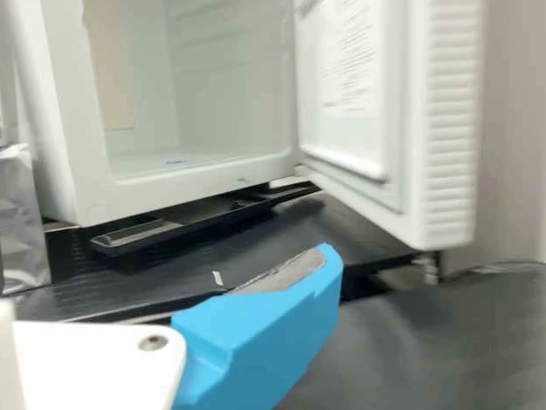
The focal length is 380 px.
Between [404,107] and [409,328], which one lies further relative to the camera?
[404,107]

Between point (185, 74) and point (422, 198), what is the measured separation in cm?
52.3

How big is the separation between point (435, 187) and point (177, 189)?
10.44 inches

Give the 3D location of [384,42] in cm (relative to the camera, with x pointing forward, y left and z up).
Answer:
(26.6, -7.8, 11.3)

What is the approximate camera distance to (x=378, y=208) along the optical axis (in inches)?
12.00

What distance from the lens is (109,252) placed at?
32.3 centimetres

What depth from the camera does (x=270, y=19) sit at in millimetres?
524

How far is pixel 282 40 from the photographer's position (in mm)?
519

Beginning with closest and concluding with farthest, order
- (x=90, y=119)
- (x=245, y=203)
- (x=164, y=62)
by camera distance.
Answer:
(x=90, y=119) < (x=245, y=203) < (x=164, y=62)

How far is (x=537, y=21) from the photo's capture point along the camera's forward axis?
1.013 ft

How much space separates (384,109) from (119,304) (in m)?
0.24

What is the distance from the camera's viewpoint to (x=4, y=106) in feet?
1.26

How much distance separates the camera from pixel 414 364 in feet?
0.61

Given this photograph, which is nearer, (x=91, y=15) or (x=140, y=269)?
(x=140, y=269)

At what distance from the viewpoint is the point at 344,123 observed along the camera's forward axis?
14.66 inches

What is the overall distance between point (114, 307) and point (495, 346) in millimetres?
244

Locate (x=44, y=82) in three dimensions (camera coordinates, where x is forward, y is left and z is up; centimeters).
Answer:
(32.1, 19.1, 10.3)

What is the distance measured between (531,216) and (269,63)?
37.4cm

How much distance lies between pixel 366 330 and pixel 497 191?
22.2 centimetres

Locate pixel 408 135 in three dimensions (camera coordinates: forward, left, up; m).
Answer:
(0.249, -0.089, 0.046)

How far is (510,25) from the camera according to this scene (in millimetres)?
325

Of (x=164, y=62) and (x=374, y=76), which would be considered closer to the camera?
(x=374, y=76)

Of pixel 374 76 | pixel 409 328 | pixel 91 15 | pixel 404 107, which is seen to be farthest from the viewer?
pixel 91 15
